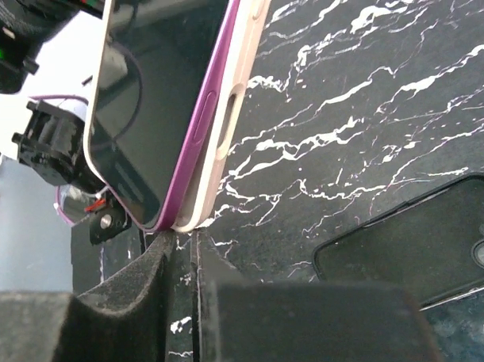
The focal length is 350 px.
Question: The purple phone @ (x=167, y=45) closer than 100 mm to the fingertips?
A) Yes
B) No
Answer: A) Yes

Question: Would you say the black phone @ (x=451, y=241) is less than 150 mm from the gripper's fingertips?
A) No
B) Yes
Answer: A) No

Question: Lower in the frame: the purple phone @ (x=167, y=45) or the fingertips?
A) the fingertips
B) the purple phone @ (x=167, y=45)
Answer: A) the fingertips

